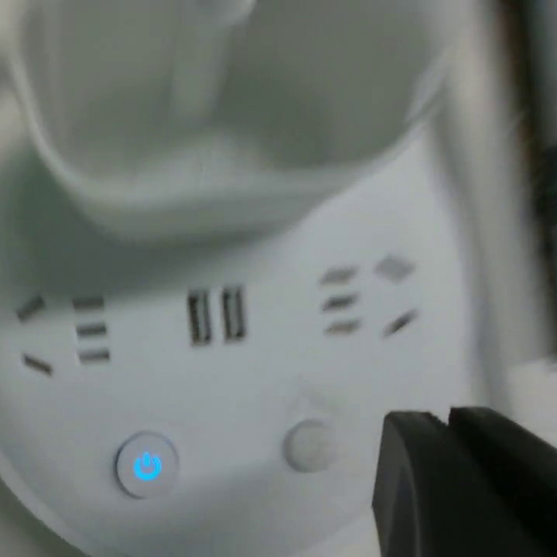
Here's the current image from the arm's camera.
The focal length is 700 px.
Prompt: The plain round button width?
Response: about 1.4cm

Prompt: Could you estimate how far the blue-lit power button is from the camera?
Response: about 18.1cm

